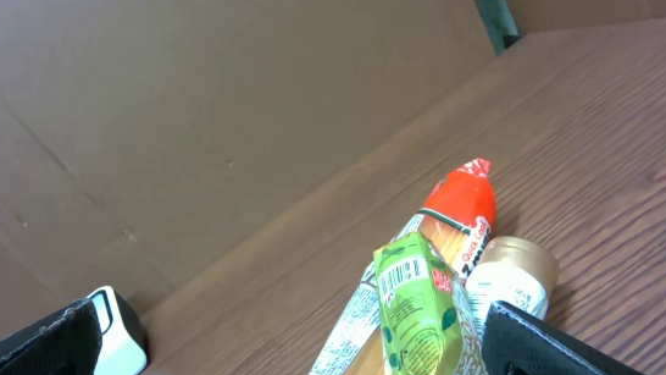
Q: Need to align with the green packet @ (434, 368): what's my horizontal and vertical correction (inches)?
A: 2.7 in right / 3.5 in down
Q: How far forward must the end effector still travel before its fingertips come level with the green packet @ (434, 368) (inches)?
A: 2.4 in
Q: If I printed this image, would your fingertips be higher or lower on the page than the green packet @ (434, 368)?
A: higher
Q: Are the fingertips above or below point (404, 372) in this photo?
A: above
